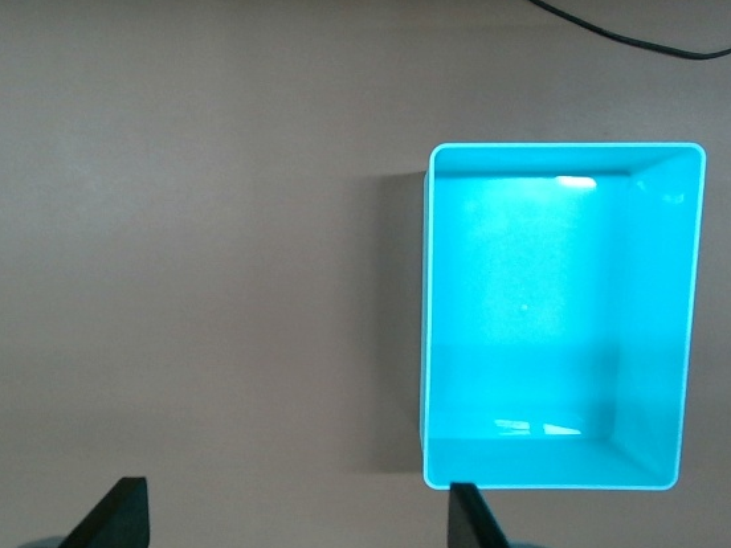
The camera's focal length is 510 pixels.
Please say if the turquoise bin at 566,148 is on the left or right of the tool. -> right
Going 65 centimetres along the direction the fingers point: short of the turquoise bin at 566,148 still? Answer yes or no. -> no
